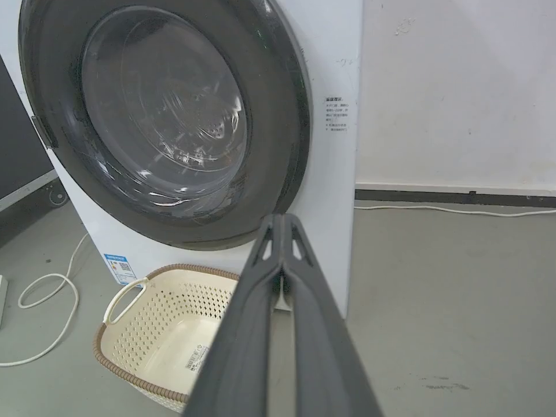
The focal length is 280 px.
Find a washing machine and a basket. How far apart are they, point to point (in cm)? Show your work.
Washing machine: at (190, 94), depth ~ 46.2 cm
Basket: at (152, 343), depth ~ 62.0 cm
Difference in the image plane ~ 50.5 cm
Depth difference = 62.0 - 46.2 = 15.8 cm
Total distance = sqrt(difference in the image plane**2 + depth difference**2) = sqrt(50.5**2 + 15.8**2) = 52.9 cm
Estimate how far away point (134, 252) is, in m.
0.672
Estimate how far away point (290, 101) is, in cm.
35.0
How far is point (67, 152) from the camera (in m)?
0.509
